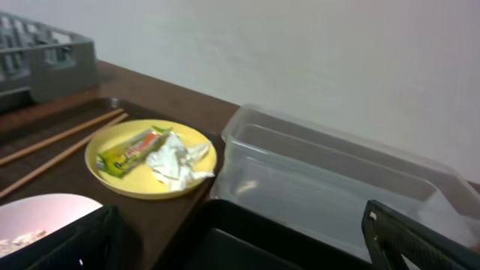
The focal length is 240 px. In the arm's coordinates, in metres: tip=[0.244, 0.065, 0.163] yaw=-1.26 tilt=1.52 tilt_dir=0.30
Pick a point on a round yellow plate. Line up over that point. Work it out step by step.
Round yellow plate: at (139, 186)
Going straight down, the gripper lands: below the image
Error right in the image ≈ -0.105 m
Error up in the image ≈ 0.183 m
Image right, in the arm's axes = (cos(yaw), sin(yaw)) = (cos(-1.26), sin(-1.26)) = (0.306, -0.952)
Image up, in the arm's axes = (-sin(yaw), cos(yaw)) = (0.952, 0.306)
Move = error right × image right + error up × image up = -0.105 × (0.306, -0.952) + 0.183 × (0.952, 0.306) = (0.142, 0.156) m
New position = tip + move = (0.244, 0.065) + (0.142, 0.156) = (0.386, 0.221) m
Length of the move = √(0.142² + 0.156²) = 0.211 m
Lined up before moving (within 0.02 m)? 0.211 ≥ 0.02, so no
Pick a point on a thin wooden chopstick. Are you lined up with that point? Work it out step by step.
Thin wooden chopstick: at (58, 157)
Going straight down, the gripper lands: below the image
Error right in the image ≈ -0.225 m
Error up in the image ≈ 0.209 m
Image right, in the arm's axes = (cos(yaw), sin(yaw)) = (cos(-1.26), sin(-1.26)) = (0.306, -0.952)
Image up, in the arm's axes = (-sin(yaw), cos(yaw)) = (0.952, 0.306)
Move = error right × image right + error up × image up = -0.225 × (0.306, -0.952) + 0.209 × (0.952, 0.306) = (0.130, 0.278) m
New position = tip + move = (0.244, 0.065) + (0.130, 0.278) = (0.374, 0.343) m
Length of the move = √(0.130² + 0.278²) = 0.307 m
Lined up (within 0.02 m)? 0.307 ≥ 0.02, so no
